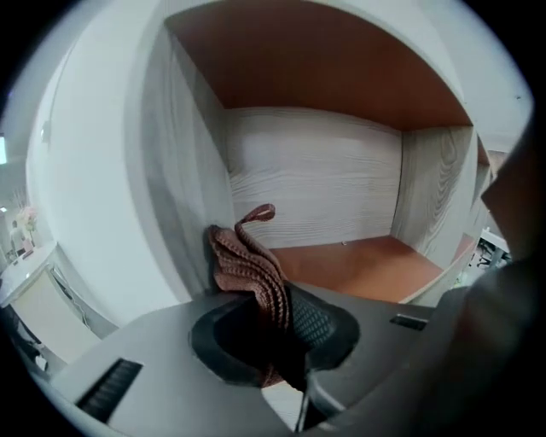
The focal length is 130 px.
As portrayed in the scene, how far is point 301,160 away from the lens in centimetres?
16.9

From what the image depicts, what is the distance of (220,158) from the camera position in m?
0.14

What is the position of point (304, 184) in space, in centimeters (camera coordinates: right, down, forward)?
(4.4, -4.9, 18.0)

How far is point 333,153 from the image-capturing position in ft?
0.55

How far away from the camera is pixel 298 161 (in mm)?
169

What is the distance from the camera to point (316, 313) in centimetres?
6.2

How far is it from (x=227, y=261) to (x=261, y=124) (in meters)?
0.17

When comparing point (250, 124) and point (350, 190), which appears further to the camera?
point (350, 190)

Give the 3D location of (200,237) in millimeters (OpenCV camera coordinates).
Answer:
(-59, 16, 95)

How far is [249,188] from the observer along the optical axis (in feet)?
0.58

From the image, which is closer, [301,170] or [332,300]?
[332,300]

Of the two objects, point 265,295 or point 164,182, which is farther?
point 265,295

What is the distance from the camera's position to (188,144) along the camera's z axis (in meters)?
0.07

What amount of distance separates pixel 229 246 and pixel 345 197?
186mm

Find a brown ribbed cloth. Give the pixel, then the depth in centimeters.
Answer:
(248, 261), 9.1 centimeters

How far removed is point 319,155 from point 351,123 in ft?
0.25

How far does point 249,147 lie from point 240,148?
1.3cm

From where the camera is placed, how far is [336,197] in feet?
0.62
